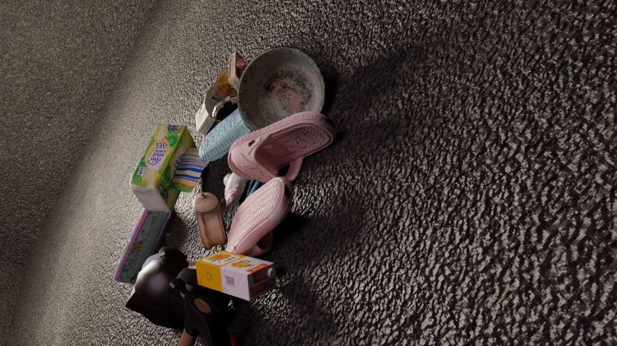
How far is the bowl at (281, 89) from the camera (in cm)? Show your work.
Edges: (238, 89), (325, 89)
Real size across the line of sight ~ 14.6 cm
Apparent size = 325 - 238 = 87 px
Focal length ~ 540 px
Depth = focal length * real size / apparent size = 540 * 14.6 / 87 = 90.6 cm
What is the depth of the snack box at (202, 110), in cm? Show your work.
Edges: (222, 70), (201, 134)
Real size across the line of sight ~ 16.6 cm
Apparent size = sqrt((222 - 201)**2 + (134 - 70)**2) = 67 px
Depth = focal length * real size / apparent size = 540 * 16.6 / 67 = 133.8 cm
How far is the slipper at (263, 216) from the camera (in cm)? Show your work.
Edges: (279, 176), (241, 254)
Real size across the line of sight ~ 14.0 cm
Apparent size = sqrt((279 - 241)**2 + (254 - 176)**2) = 87 px
Depth = focal length * real size / apparent size = 540 * 14.0 / 87 = 86.9 cm
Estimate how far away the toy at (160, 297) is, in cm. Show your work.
Edges: (142, 264), (226, 314)
Real size across the line of sight ~ 16.8 cm
Apparent size = sqrt((226 - 142)**2 + (314 - 264)**2) = 98 px
Depth = focal length * real size / apparent size = 540 * 16.8 / 98 = 92.6 cm
